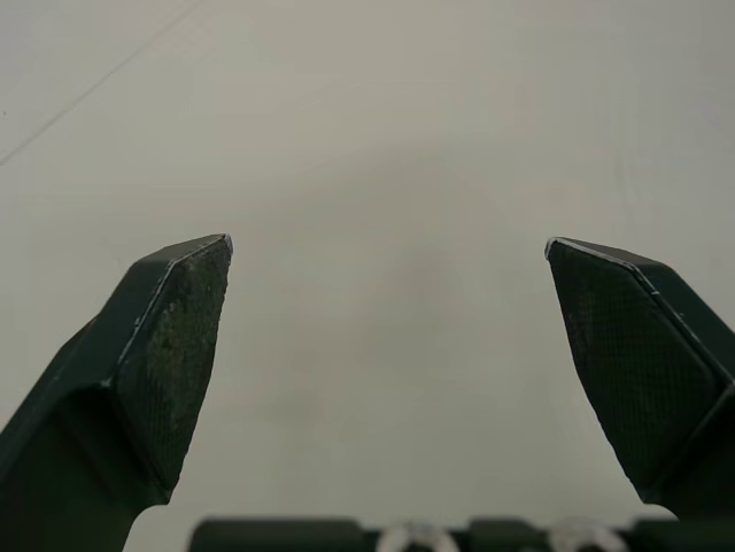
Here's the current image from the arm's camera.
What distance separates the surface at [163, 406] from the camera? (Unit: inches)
roughly 2.6 inches
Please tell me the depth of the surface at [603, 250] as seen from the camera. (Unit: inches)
roughly 3.3 inches
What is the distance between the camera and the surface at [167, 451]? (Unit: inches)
roughly 2.6 inches
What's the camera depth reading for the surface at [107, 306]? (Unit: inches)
roughly 2.4 inches
